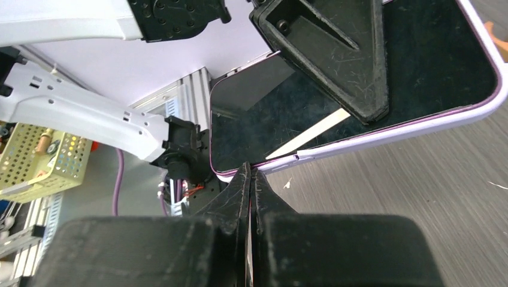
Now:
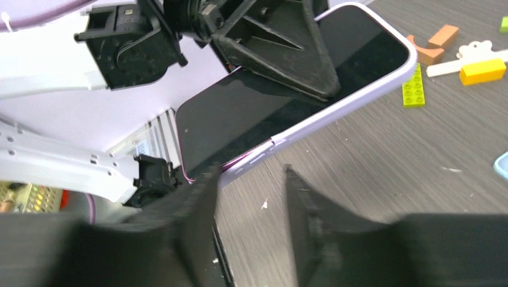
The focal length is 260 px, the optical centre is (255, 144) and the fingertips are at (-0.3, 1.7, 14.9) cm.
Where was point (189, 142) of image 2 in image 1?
[219, 129]
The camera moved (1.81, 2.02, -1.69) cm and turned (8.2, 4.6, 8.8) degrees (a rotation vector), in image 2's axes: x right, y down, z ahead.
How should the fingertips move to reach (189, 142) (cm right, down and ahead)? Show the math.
Match in image 1: (219, 129)
Lens distortion: small
Without the rotation = (219, 129) rotated by (-8.2, -4.6, -8.8) degrees = (198, 174)
Parallax in y = 174 - 142 = 32 px
Pixels from centre = 174 - 144 = 30 px
Depth = (focal length * move down - pixels from centre * move ahead) / parallax = (260 * 2.02 - 30 * (-1.69)) / 32 = (525.2 - (-50.7)) / 32 = 575.9 / 32 = 18.0 cm
Right of the camera = (x - centre x) * depth / focal length = (189 - 255) * 18.0 / 260 = -4.6 cm
Down from the camera = (y - centre y) * depth / focal length = (142 - 144) * 18.0 / 260 = -0.1 cm
Offset = (right, down, depth) - fingertips = (-4.6, -0.1, 18.0) - (-0.3, 1.7, 14.9) = (-4.3, -1.8, 3.1) cm
Would closing now pinch that exact spot? no
